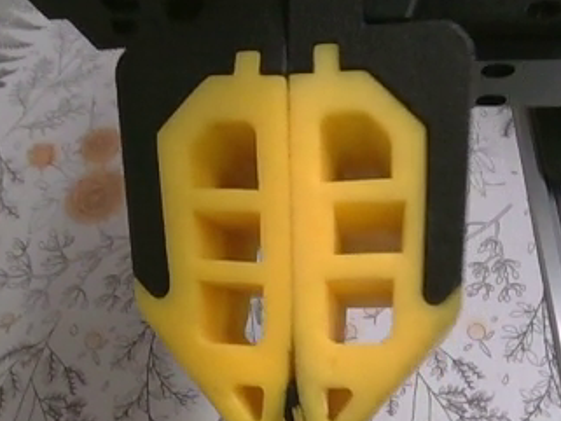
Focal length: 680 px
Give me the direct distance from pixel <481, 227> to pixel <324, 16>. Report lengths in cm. Approx. 29.3 cm.
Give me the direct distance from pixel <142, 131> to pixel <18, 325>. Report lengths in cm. Approx. 31.0 cm.
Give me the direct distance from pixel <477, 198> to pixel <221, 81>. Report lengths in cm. Approx. 30.4 cm.
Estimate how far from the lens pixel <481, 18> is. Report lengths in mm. Approx. 126 mm.
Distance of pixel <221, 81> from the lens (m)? Approx. 0.104 m.
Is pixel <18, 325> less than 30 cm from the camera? No.
